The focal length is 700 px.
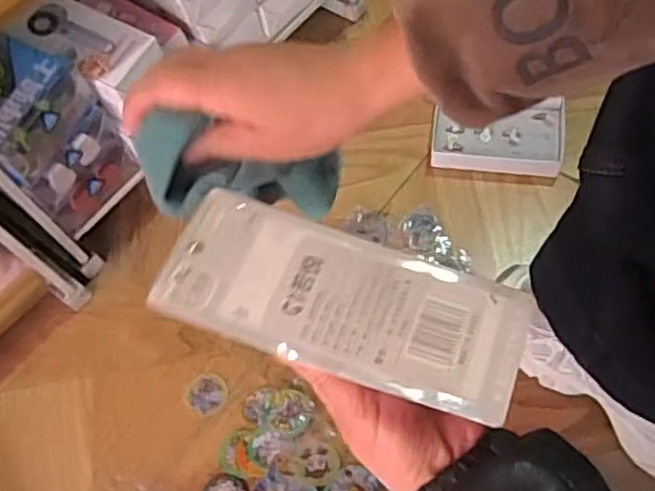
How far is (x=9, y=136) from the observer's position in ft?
2.09

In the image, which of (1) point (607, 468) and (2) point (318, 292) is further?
(1) point (607, 468)

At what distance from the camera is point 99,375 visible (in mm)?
735

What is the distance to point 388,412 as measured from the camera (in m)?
0.34

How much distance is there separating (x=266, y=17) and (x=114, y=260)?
1.069ft

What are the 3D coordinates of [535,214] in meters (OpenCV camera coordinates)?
(0.242, -0.037, 0.792)

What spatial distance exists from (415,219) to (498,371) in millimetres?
476

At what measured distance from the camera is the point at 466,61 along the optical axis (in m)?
0.32

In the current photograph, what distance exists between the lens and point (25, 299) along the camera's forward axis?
28.14 inches

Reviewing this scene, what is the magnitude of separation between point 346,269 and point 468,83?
0.367 ft

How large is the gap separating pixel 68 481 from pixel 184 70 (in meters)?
0.48

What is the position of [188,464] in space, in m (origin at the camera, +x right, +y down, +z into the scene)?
(-0.137, 0.216, 0.693)

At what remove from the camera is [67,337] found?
0.77 metres

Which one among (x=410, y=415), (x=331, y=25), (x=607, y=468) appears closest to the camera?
(x=410, y=415)

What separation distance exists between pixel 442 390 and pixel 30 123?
18.89 inches

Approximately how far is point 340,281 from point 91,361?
0.47 m

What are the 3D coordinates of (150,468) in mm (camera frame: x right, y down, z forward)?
(-173, 219, 693)

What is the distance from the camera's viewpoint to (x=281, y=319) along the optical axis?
0.35 metres

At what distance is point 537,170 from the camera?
0.81 m

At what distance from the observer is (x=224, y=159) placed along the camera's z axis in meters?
0.41

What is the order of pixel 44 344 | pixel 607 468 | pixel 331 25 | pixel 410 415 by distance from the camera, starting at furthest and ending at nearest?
pixel 331 25 → pixel 44 344 → pixel 607 468 → pixel 410 415

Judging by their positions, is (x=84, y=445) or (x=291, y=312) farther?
(x=84, y=445)

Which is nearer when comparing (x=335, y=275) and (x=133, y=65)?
(x=335, y=275)
